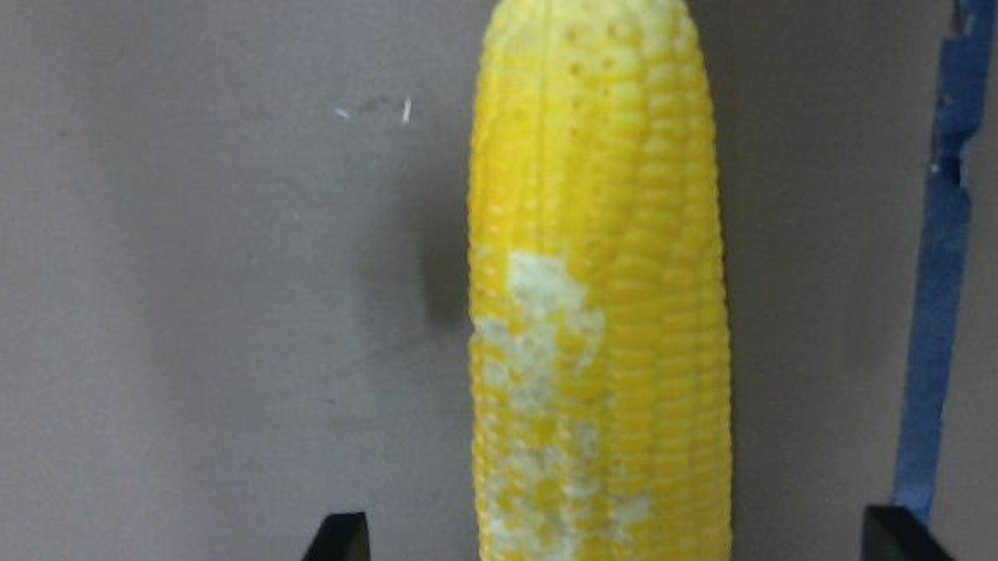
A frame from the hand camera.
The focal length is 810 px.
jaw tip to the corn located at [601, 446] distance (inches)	1.2
